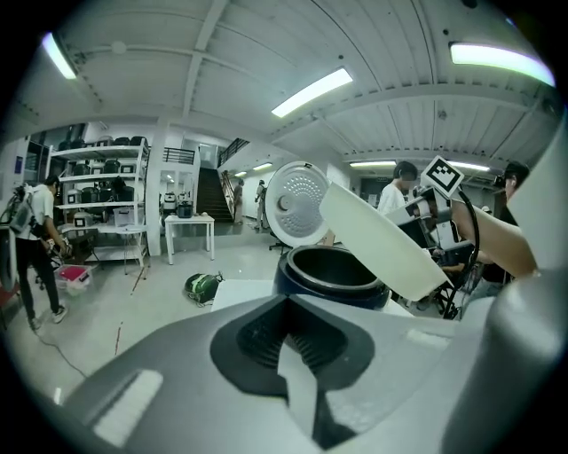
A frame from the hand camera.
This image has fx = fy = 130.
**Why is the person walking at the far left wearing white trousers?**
The person at the far left is actually wearing dark trousers.

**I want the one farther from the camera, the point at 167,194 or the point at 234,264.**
point at 167,194

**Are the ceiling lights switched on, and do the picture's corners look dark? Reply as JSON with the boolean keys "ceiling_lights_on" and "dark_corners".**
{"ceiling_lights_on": true, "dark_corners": true}

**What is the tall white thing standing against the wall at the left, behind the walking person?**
It is a shelving unit with dark items stored on its shelves.

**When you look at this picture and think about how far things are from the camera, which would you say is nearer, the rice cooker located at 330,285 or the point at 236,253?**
rice cooker located at 330,285

